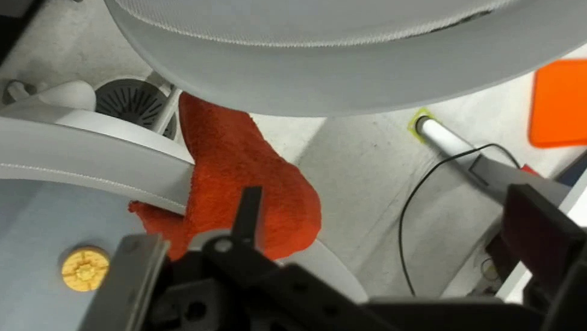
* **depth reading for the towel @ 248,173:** 0.323 metres
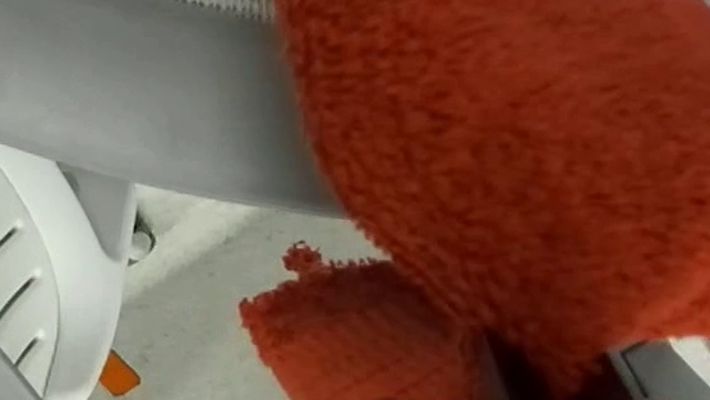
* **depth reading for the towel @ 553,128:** 0.166 metres
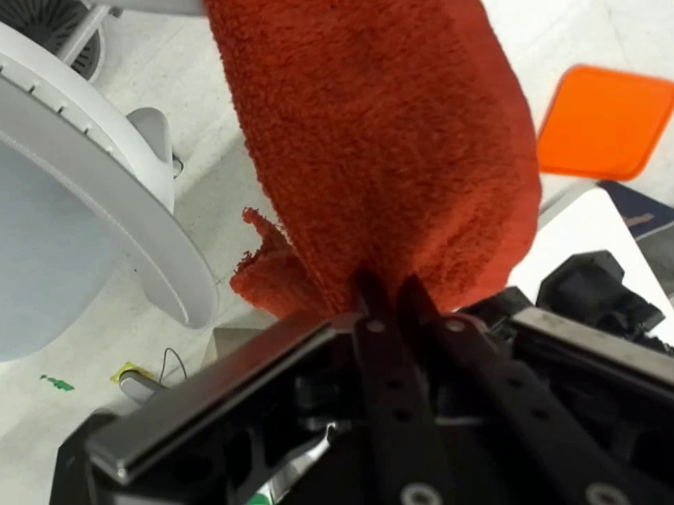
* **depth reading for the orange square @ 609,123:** 1.446 metres
